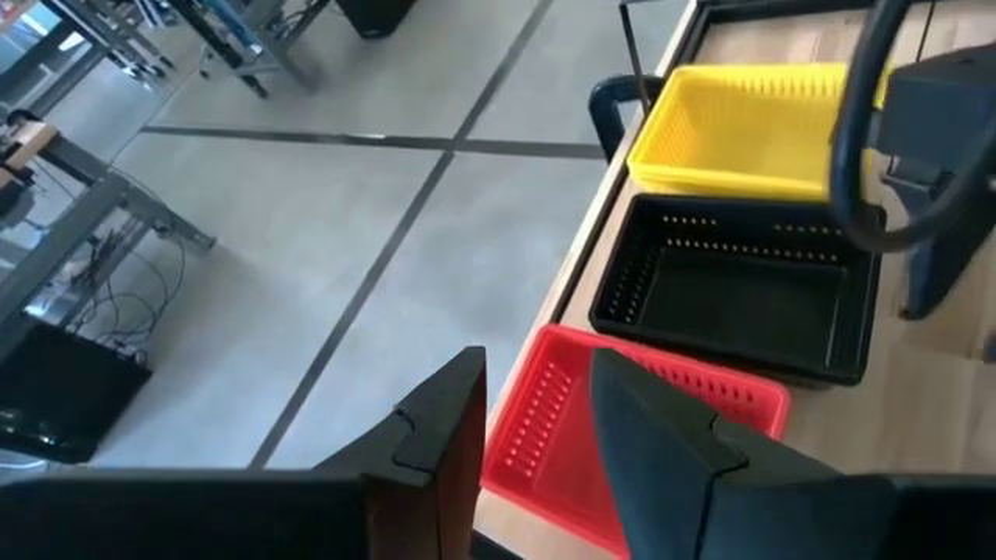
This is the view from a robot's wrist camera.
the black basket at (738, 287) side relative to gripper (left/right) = right
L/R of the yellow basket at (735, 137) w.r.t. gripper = right
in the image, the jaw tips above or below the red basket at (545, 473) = above
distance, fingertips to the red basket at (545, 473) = 290 millimetres
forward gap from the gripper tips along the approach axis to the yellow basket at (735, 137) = 367 millimetres
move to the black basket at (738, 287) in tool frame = right 183 millimetres; down 87 millimetres; forward 291 millimetres
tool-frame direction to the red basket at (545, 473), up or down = down
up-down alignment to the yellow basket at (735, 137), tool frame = up 26 millimetres
